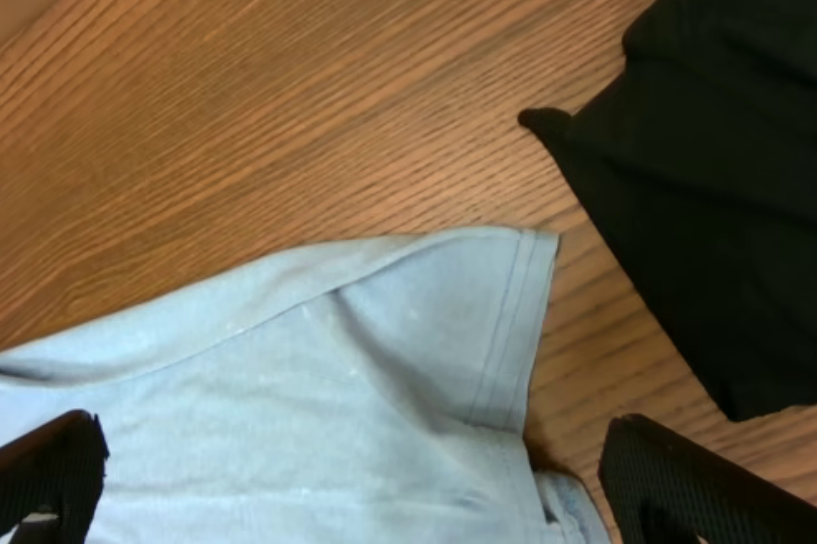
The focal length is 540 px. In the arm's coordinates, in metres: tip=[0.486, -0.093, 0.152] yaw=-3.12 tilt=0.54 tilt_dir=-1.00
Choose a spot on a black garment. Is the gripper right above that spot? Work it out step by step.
Black garment: pixel (718, 156)
Going straight down, the gripper lands at: (454, 329)
Error right in the picture ≈ 0.103 m
Error up in the picture ≈ 0.073 m
Picture right, in the arm's axes = (cos(yaw), sin(yaw)) = (cos(-3.12), sin(-3.12)) = (-1.000, -0.022)
Picture up, in the arm's axes = (-sin(yaw), cos(yaw)) = (0.022, -1.000)
Move = error right * picture right + error up * picture up = 0.103 * (-1.000, -0.022) + 0.073 * (0.022, -1.000) = (-0.101, -0.075) m
Target = tip + move = (0.486, -0.093) + (-0.101, -0.075) = (0.385, -0.168) m
Distance to move = sqrt((-0.101)^2 + (-0.075)^2) = 0.126 m
Lined up (within 0.02 m)? 0.126 >= 0.02, so no
